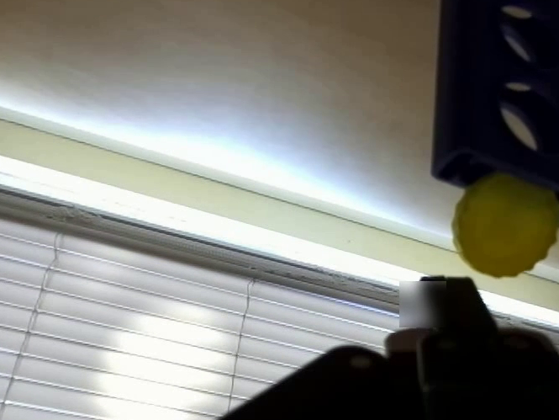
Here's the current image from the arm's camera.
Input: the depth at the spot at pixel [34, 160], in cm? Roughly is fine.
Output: about 69 centimeters
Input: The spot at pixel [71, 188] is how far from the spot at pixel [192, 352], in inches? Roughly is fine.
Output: about 9 inches
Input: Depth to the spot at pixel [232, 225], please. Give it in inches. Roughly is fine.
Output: about 28 inches
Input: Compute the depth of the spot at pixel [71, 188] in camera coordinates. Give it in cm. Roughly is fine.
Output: about 69 centimeters
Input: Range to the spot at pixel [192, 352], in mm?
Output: about 604 millimeters
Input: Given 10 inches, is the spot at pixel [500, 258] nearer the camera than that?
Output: yes
